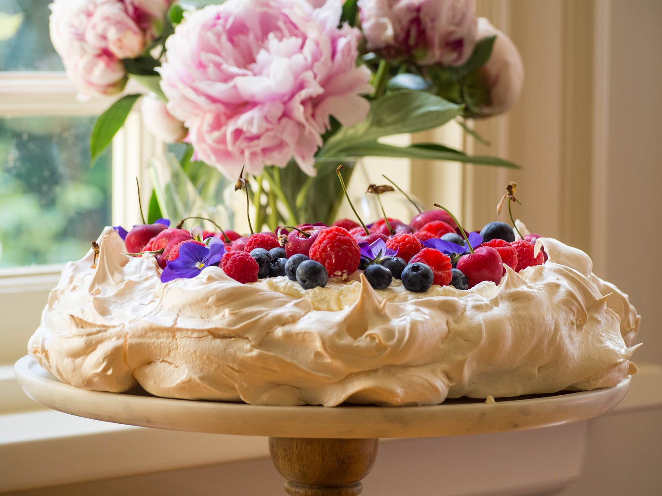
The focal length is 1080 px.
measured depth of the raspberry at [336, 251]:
0.477 meters.
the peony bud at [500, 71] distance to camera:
0.731 meters.
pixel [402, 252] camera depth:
0.502 meters.
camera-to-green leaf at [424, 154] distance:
0.709 meters.
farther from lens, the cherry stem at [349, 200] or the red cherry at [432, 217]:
The red cherry.
